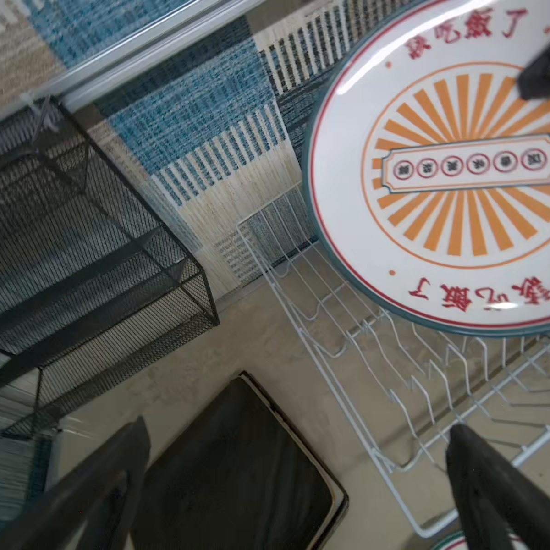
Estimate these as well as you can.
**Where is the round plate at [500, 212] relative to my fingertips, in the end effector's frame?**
121 mm to the right, 34 mm up, 109 mm forward

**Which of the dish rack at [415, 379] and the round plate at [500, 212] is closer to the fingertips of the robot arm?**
the round plate

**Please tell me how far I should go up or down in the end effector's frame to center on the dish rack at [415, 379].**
209 mm down

